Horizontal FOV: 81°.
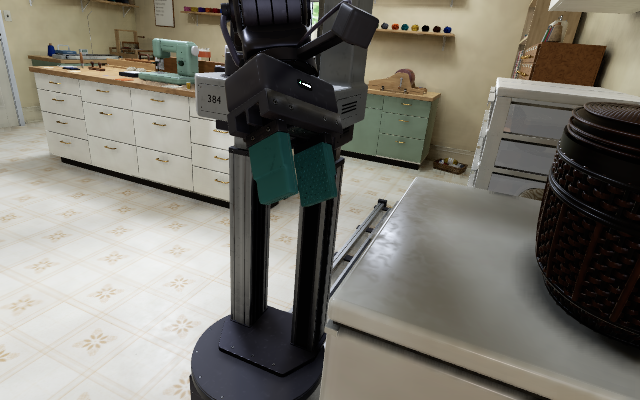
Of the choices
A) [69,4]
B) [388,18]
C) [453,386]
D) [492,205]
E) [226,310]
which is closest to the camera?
[453,386]

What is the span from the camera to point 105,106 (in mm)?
2906

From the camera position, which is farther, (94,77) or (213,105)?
(94,77)

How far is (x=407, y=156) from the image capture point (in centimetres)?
409.6

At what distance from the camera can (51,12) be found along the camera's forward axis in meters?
4.687

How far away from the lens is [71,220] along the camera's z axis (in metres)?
2.462

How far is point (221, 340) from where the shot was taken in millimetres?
1249

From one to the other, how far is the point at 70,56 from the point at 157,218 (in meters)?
3.230

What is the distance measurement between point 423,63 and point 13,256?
13.452ft

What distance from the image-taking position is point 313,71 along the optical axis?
1.134 ft

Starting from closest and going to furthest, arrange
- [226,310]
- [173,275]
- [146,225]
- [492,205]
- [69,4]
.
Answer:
[492,205], [226,310], [173,275], [146,225], [69,4]

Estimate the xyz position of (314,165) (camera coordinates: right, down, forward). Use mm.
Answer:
(-5, -32, 346)

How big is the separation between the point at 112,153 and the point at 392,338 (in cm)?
315.6

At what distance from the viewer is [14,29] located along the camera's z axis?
14.345ft

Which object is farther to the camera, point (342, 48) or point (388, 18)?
point (388, 18)

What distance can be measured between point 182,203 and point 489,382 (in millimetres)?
2700

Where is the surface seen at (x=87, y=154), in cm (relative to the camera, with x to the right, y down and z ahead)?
(-196.6, -38.5, 317.5)

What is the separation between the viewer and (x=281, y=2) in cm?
33.7

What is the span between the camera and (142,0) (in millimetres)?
5599

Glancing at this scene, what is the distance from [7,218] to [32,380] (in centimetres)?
155.1

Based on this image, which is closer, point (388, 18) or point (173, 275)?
point (173, 275)

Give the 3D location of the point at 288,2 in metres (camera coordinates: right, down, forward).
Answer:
(-0.028, -0.178, 0.338)

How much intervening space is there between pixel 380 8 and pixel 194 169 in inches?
117.91
